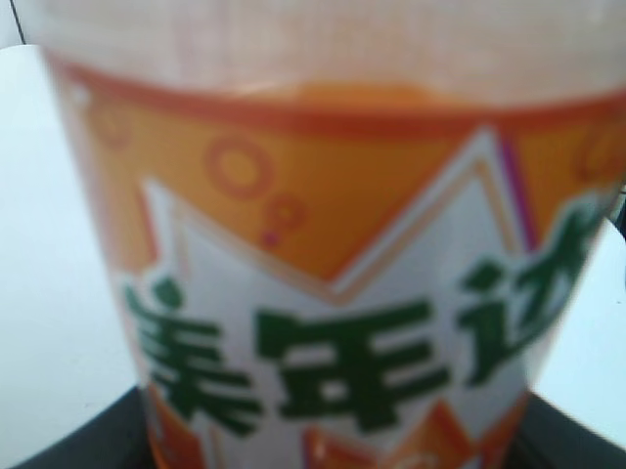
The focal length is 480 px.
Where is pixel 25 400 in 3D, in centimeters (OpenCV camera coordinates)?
(-9.9, 6.3, 16.8)

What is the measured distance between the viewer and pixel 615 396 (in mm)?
177

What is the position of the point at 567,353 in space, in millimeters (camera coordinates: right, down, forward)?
(104, 55, 198)

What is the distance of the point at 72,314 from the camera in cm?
19.4

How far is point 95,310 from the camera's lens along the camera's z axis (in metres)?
0.194

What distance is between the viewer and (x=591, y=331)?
20.7 cm

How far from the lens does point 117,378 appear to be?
0.171m

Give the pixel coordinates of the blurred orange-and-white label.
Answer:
(333, 292)

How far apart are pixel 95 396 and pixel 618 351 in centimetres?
19.9

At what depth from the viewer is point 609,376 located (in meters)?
0.185

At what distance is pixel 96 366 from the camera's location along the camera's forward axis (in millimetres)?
174

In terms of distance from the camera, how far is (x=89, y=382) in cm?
16.9
